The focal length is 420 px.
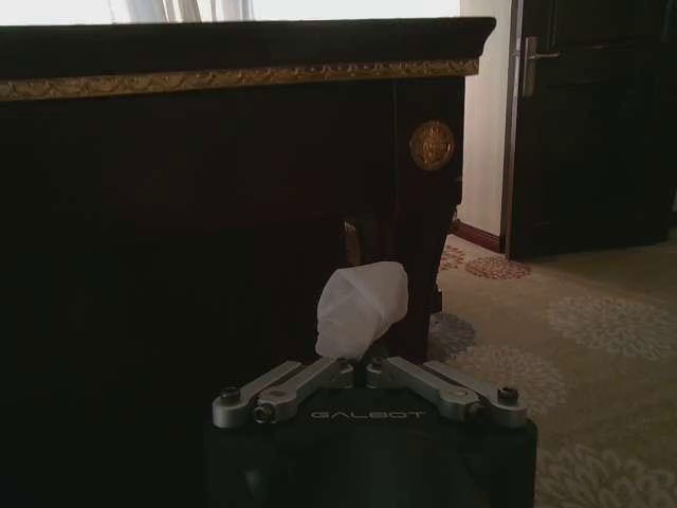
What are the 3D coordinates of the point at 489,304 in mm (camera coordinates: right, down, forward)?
(603, 191, 1599)

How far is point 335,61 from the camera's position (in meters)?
0.318

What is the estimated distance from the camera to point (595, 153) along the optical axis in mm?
1896

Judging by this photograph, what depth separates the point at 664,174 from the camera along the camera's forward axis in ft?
6.445

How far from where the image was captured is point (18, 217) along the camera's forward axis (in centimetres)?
29.7

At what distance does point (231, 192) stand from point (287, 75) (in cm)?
9.8

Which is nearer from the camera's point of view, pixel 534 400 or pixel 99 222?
pixel 99 222

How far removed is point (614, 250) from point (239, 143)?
2.239 m

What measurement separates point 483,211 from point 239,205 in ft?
6.823

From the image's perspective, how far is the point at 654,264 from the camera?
1831mm

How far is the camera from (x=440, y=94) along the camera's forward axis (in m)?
0.351

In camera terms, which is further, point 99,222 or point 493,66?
point 493,66

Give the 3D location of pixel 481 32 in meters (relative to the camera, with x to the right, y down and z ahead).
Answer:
(0.127, -0.191, 0.351)

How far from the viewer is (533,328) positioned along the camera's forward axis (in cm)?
140.2

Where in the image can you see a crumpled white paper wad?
(362, 307)

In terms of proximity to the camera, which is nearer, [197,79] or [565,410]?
[197,79]

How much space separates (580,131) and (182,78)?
2035mm

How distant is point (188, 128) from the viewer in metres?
0.304
